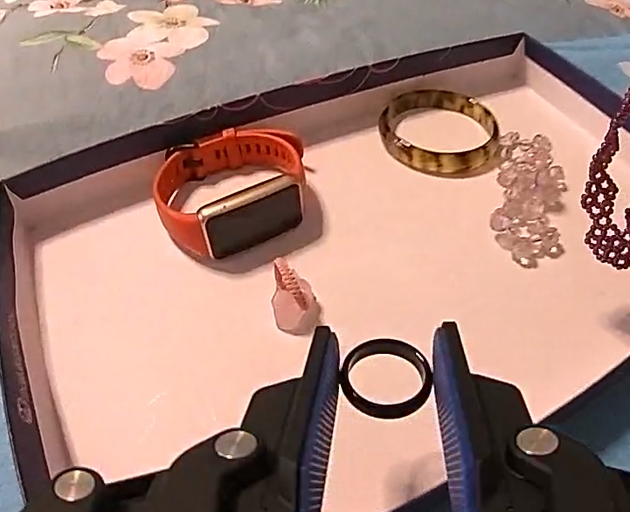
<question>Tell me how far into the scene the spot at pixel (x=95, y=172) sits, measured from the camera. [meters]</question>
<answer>0.229</answer>
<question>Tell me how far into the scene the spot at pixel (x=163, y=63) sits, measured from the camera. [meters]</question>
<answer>0.433</answer>
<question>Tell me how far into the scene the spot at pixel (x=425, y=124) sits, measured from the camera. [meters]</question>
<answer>0.273</answer>
